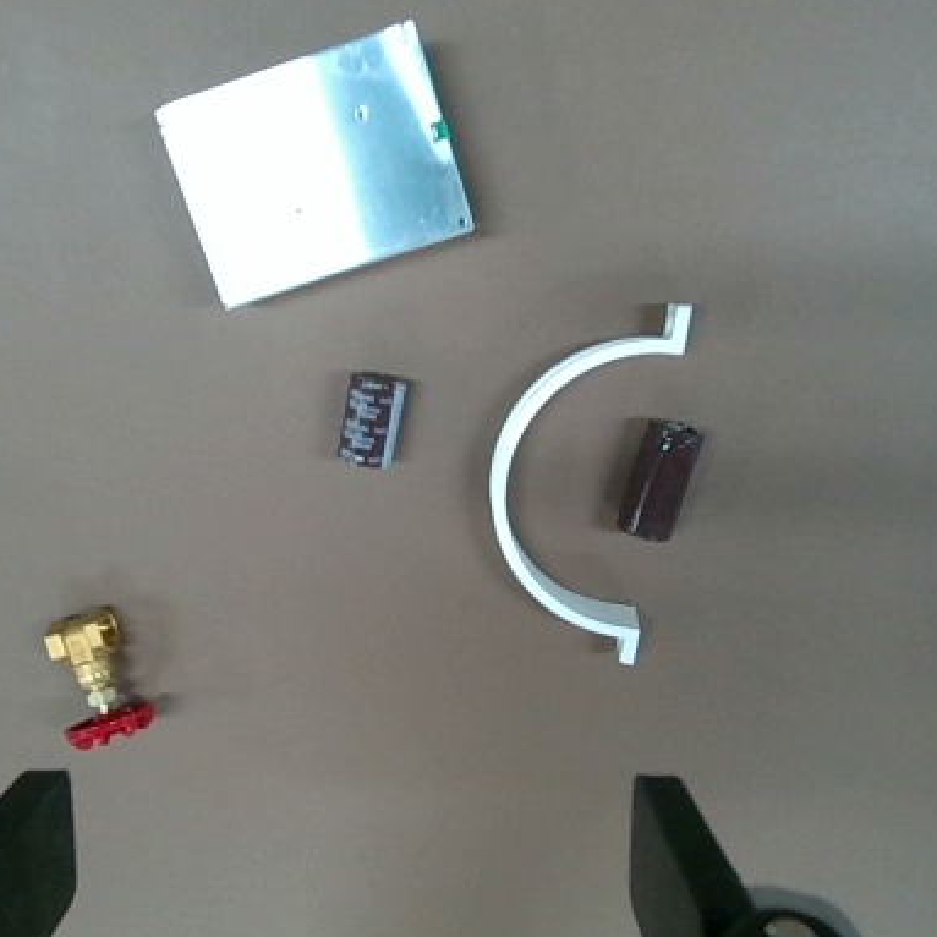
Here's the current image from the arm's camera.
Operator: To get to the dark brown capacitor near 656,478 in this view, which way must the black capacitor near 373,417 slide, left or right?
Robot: right
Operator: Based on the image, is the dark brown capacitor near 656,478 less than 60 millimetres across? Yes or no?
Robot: yes
